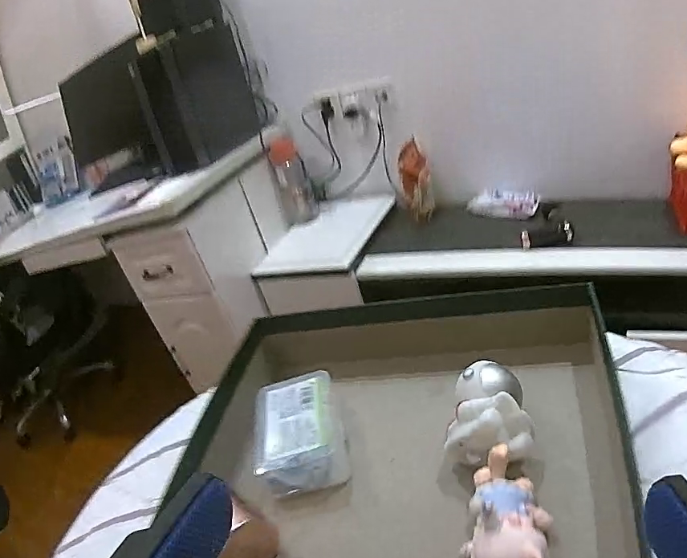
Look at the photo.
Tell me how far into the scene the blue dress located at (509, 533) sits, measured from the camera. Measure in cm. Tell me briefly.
Roughly 21 cm.
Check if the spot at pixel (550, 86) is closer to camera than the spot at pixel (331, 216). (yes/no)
Yes.
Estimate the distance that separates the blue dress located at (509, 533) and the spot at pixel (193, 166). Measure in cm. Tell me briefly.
About 124 cm, straight-line.
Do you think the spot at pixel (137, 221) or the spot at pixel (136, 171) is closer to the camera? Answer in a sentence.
The spot at pixel (137, 221) is in front.
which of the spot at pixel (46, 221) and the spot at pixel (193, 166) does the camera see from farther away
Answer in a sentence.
The spot at pixel (46, 221) sits farther back.
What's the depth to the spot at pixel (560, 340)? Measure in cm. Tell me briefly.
Roughly 35 cm from the viewpoint.
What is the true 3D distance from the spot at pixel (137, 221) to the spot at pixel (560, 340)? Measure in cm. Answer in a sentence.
That's roughly 107 cm.
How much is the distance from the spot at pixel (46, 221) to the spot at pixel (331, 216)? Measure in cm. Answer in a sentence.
I get 114 cm.
